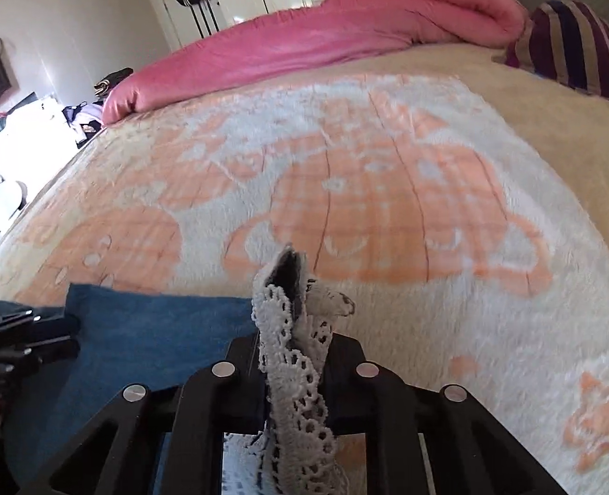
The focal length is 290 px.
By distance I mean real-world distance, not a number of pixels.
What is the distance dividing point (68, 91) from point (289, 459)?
2.584m

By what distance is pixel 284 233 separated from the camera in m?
0.225

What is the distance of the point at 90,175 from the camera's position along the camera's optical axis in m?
0.494

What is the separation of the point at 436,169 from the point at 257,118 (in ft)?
1.012

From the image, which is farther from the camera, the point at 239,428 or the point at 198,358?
the point at 198,358

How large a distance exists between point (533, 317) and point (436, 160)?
0.164m

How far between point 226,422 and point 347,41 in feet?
2.768

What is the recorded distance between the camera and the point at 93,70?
1619 mm

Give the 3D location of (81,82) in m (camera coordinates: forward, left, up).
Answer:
(1.524, 1.794, 1.351)

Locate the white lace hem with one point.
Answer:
(296,369)

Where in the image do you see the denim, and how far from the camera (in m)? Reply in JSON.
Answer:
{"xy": [150, 327], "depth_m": 0.174}

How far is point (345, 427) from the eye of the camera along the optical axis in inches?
2.49

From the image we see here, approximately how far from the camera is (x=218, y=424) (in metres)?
0.058

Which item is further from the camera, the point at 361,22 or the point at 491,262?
the point at 361,22

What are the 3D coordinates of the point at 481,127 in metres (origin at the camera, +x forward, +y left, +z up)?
(0.260, -0.201, 0.133)

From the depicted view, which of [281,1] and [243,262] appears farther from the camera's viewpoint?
[281,1]

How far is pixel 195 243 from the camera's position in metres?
0.245

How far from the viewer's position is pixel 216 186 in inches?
11.99

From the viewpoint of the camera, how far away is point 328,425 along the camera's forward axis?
6.4 cm
